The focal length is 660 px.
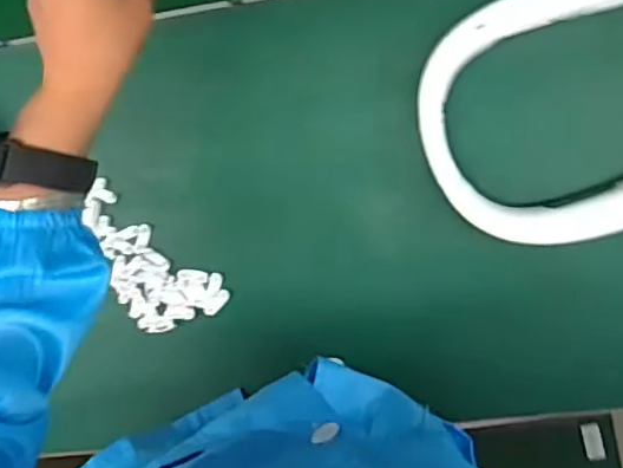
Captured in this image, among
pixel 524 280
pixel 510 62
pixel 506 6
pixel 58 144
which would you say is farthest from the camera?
pixel 524 280

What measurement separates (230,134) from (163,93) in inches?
2.97

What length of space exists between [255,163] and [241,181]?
0.90 inches

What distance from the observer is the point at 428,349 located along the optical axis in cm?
67.9

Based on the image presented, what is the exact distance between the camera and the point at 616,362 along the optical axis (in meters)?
0.67

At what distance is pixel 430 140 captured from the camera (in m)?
0.54

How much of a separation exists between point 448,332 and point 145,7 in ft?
1.39

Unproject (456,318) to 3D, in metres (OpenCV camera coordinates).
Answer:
(0.145, 0.082, 0.666)

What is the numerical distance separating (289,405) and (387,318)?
189 millimetres

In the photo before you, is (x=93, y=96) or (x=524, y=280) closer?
(x=93, y=96)

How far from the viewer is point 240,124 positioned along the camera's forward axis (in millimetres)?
668

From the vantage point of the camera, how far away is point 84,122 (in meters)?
0.42

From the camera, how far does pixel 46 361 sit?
43.4 cm

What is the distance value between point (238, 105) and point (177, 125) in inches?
2.47

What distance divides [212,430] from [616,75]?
45.6 cm

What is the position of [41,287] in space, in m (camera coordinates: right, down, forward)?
(-0.155, 0.028, 0.408)

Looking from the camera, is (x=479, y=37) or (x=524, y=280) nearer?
(x=479, y=37)

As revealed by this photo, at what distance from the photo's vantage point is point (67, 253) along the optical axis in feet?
1.34

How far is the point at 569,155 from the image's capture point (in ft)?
2.03

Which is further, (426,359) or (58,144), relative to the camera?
(426,359)

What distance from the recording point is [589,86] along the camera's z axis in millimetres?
584

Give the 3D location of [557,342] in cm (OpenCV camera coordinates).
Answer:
(25.1, 10.8, 67.5)

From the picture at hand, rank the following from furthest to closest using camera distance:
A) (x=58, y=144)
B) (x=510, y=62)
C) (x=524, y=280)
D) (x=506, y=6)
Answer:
(x=524, y=280) > (x=510, y=62) > (x=506, y=6) > (x=58, y=144)
